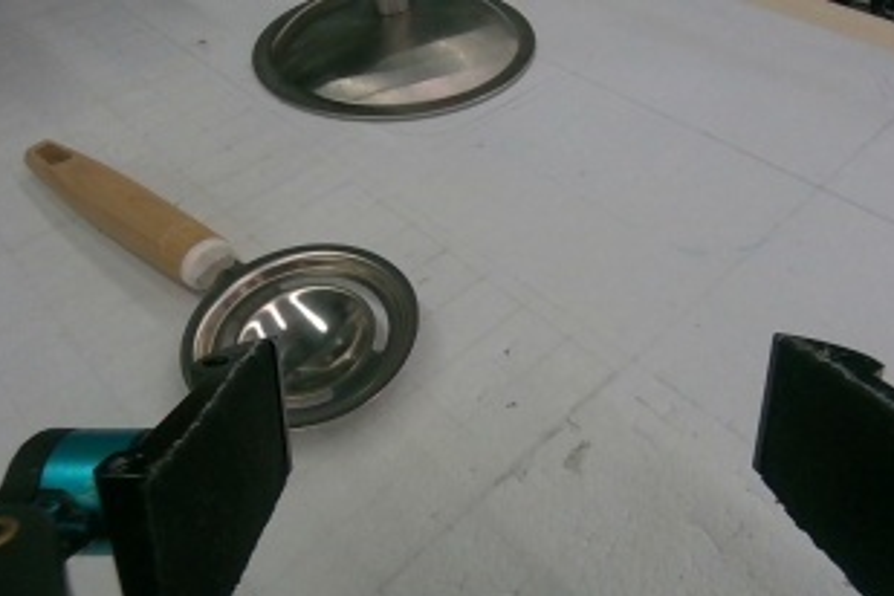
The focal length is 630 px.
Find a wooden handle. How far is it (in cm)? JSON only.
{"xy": [166, 238], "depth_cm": 21.1}
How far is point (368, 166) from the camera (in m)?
0.266
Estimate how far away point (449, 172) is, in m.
0.263
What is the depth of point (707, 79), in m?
0.304
